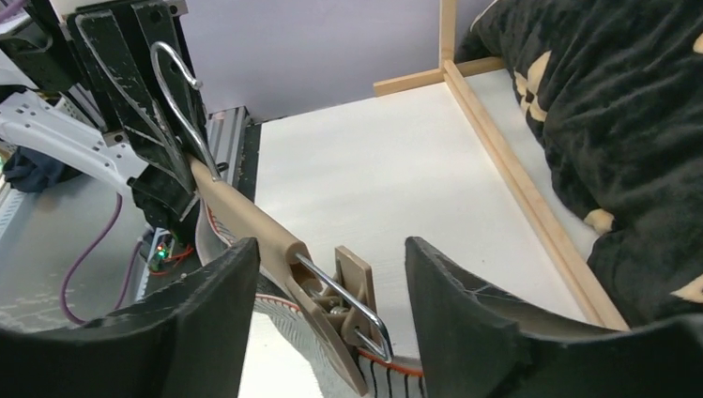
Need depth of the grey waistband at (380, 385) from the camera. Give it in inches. Roughly 5.6 in.
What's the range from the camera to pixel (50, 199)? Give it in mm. 775 mm.
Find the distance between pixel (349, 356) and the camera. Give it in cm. It's about 14.4 cm away.
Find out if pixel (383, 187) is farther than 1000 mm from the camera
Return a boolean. False
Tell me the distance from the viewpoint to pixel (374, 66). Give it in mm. 788 mm, roughly.
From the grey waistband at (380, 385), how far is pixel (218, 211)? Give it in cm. About 12.9 cm, straight-line.
